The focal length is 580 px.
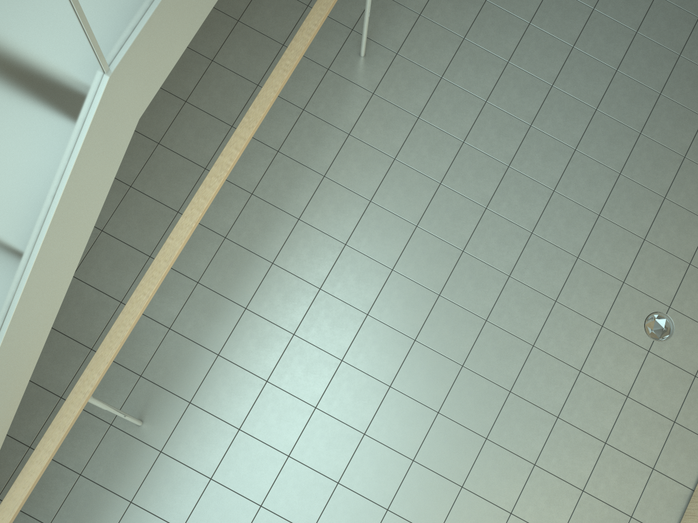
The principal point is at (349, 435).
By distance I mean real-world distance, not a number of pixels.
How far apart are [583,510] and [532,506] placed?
0.30 m

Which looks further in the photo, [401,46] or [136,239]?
[401,46]

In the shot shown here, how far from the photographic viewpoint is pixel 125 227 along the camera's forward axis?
11.3 ft

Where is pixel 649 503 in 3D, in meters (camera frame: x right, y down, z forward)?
(1.78, 0.41, 3.42)

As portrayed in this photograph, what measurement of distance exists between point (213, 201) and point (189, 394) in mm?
1192

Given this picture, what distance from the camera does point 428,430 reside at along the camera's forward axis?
3396 mm

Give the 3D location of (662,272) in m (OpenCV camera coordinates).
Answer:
(1.96, -1.02, 3.62)

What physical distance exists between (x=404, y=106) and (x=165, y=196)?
1.60 metres

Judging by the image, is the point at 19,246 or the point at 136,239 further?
the point at 136,239

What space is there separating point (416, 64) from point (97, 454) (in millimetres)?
3114

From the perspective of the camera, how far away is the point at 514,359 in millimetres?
3483

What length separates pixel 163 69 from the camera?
79.9 inches

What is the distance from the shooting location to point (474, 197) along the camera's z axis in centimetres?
360

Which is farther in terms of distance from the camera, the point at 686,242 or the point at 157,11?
the point at 686,242

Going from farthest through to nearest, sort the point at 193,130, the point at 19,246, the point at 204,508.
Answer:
the point at 193,130 → the point at 204,508 → the point at 19,246

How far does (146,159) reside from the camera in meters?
3.50

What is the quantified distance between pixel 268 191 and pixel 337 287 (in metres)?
0.74

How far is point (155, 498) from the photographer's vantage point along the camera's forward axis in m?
3.25

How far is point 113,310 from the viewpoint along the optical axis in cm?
337

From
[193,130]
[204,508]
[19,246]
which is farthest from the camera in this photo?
[193,130]

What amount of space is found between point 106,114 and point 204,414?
1.72m

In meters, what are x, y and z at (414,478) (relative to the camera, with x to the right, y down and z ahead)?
(0.38, 0.25, 3.36)

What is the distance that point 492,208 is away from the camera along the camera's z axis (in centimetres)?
360
